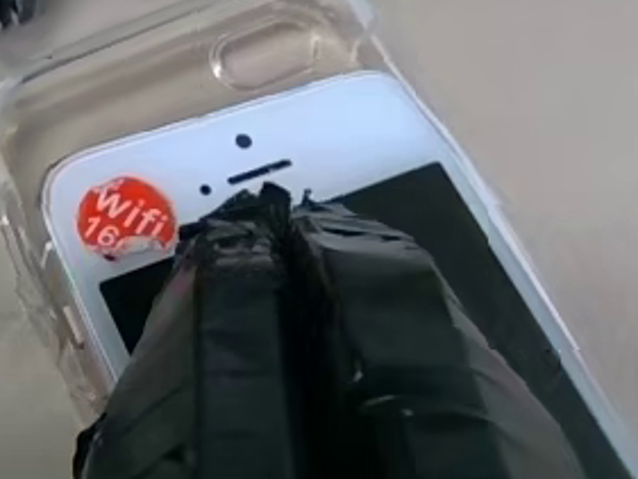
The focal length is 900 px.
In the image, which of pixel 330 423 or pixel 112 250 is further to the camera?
pixel 112 250

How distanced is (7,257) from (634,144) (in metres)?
0.084

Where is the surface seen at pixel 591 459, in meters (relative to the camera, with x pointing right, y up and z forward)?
(0.031, -0.026, 0.113)

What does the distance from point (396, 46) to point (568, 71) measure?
0.024 metres

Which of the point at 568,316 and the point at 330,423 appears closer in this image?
the point at 330,423

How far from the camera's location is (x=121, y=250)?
0.105 m

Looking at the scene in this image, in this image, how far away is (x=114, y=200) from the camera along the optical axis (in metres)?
0.106

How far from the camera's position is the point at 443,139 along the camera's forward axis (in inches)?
4.79

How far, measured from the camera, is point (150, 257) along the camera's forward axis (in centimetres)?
10.6

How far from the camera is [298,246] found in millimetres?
87

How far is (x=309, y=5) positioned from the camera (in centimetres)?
12.2

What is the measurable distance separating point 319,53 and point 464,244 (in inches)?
1.27

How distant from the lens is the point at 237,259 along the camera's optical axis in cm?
8.4

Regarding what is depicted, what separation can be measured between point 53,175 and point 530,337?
0.062 m

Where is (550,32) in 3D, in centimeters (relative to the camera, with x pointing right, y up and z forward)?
(3.2, 2.9, 12.9)

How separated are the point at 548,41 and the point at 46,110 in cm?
6.9

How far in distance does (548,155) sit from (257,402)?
73mm

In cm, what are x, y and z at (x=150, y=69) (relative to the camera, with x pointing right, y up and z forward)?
(-2.2, 2.2, 11.4)

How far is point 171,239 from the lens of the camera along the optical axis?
0.107 m

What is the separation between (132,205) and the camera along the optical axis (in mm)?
107
